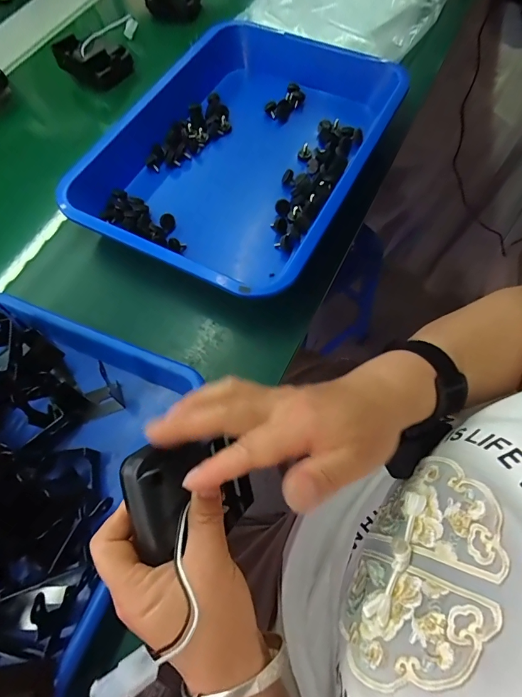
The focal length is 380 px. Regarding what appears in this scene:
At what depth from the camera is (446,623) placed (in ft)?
0.631

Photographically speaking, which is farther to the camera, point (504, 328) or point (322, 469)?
point (504, 328)

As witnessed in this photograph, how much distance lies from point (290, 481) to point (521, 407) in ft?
0.557

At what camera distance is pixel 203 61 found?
50.7 cm

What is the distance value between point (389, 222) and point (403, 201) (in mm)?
81

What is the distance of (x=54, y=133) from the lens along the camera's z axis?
0.797 metres

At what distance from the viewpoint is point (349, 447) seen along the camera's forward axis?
20.8 cm

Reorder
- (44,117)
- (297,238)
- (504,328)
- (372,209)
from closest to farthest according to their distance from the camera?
1. (504,328)
2. (297,238)
3. (44,117)
4. (372,209)

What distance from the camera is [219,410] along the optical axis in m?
0.226

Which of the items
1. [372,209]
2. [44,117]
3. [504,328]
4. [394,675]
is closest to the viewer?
[394,675]

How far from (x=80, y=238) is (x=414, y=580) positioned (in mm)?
426

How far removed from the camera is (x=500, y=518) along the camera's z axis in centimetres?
20.1

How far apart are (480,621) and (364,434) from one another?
102 mm

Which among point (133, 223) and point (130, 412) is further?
point (133, 223)

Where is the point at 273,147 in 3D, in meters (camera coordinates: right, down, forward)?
(0.016, -0.246, 0.464)

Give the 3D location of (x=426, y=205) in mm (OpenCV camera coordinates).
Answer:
(442, -382, 1011)

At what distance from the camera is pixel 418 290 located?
3.728ft

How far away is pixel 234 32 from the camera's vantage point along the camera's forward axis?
0.491m

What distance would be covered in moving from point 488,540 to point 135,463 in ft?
0.651

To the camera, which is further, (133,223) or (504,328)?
(133,223)

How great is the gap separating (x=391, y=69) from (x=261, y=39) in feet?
0.565

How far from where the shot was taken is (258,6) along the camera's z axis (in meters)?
0.553

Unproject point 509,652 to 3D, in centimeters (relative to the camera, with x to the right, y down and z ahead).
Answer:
(11.1, 13.6, 16.9)
